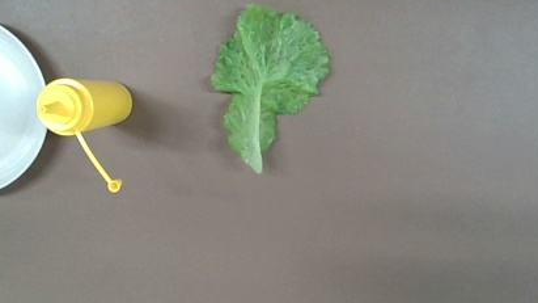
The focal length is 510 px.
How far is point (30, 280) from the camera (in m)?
0.589
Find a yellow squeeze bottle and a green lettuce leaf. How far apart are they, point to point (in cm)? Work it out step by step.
Yellow squeeze bottle: at (73, 106), depth ≈ 41.4 cm
Green lettuce leaf: at (274, 63), depth ≈ 53.5 cm
Difference in the image plane ≈ 17.9 cm
Depth difference = 53.5 - 41.4 = 12.1 cm
Total distance = √(difference in the image plane² + depth difference²) = √(17.9² + 12.1²) = 21.6 cm
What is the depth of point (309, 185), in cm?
56.5
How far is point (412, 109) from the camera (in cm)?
55.2
